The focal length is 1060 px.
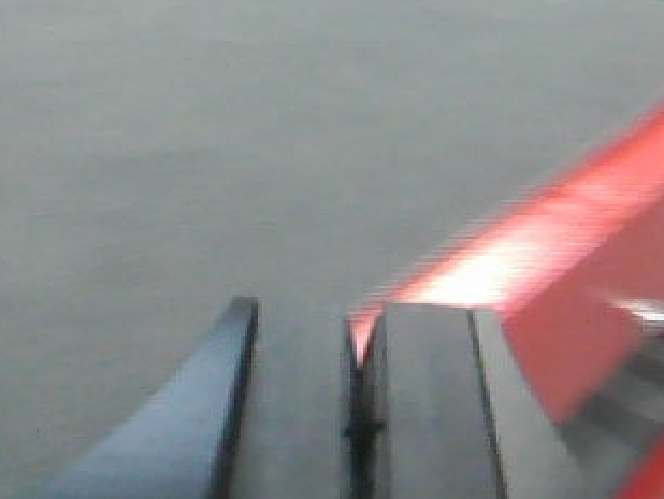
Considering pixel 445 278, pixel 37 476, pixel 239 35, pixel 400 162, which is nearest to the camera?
pixel 37 476

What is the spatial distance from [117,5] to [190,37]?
0.06m

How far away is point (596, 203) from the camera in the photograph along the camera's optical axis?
40.0cm

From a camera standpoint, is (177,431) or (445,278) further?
(445,278)

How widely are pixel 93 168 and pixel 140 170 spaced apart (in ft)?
0.06

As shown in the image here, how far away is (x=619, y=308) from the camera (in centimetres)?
39.4

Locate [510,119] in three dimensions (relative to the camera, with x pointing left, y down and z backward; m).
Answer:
(-0.082, -0.060, -0.486)

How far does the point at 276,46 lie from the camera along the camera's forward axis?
0.54 m

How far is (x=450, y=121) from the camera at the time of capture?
47.7cm

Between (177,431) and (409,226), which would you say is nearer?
(177,431)

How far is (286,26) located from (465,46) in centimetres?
9.7

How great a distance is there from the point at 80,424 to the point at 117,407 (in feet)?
0.04

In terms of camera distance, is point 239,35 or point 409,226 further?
point 239,35

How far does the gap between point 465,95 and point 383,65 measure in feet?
0.16

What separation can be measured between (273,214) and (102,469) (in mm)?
310

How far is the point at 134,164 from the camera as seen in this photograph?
0.42 meters

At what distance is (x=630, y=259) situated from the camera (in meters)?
0.40

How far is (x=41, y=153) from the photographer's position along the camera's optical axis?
16.62 inches

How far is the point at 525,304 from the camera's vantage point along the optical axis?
1.107 ft

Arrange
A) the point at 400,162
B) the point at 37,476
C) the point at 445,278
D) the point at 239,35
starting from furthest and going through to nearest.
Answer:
the point at 239,35, the point at 400,162, the point at 445,278, the point at 37,476

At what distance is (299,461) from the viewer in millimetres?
97

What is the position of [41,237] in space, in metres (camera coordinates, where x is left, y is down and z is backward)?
(0.101, -0.004, -0.373)

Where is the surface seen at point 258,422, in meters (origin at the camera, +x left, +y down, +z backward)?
(0.007, 0.016, -0.102)
